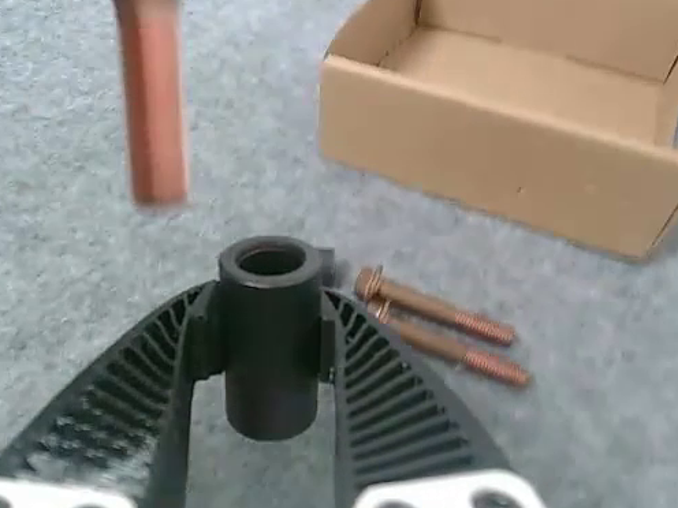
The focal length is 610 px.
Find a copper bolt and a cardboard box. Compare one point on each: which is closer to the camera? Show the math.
Copper bolt: pixel (371, 284), depth ≈ 28.7 cm
Cardboard box: pixel (511, 86), depth ≈ 43.0 cm
Depths: 28.7 < 43.0
Closer to the camera: copper bolt
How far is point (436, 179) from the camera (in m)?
0.343
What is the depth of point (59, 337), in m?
0.281
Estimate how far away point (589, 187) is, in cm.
30.1
